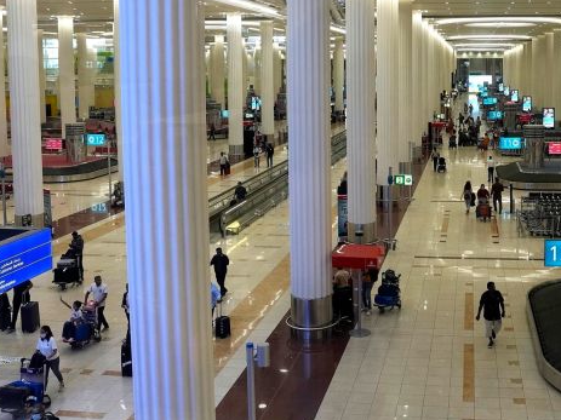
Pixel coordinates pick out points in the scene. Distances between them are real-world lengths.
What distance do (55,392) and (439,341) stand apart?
231 inches

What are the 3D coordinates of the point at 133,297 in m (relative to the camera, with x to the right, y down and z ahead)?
(-1.23, 0.74, 7.49)

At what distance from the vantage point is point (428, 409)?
11.0m

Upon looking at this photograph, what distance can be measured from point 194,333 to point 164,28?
2609 millimetres

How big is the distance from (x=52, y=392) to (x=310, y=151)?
209 inches

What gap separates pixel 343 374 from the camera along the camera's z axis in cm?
1245

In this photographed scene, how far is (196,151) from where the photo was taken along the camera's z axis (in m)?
7.33

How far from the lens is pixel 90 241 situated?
23.7 meters

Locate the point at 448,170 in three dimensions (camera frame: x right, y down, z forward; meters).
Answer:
(7.72, -1.83, 38.73)

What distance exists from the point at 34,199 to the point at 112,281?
7.36 metres

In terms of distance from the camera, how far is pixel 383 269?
19.3 m

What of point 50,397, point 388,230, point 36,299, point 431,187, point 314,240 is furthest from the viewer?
point 431,187

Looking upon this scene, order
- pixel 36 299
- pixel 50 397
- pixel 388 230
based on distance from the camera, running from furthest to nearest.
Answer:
1. pixel 388 230
2. pixel 36 299
3. pixel 50 397

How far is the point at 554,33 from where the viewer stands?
5433 cm

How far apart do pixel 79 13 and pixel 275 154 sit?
12.8 metres

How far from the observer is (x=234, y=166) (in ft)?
137

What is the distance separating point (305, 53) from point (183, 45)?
22.9 feet

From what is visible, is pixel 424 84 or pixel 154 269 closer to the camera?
pixel 154 269

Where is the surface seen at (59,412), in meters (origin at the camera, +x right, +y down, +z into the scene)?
(-2.79, 2.58, 11.41)

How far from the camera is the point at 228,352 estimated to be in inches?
539

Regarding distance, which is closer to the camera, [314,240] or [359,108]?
[314,240]

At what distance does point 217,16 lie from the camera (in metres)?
45.4

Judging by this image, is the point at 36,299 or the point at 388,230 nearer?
the point at 36,299
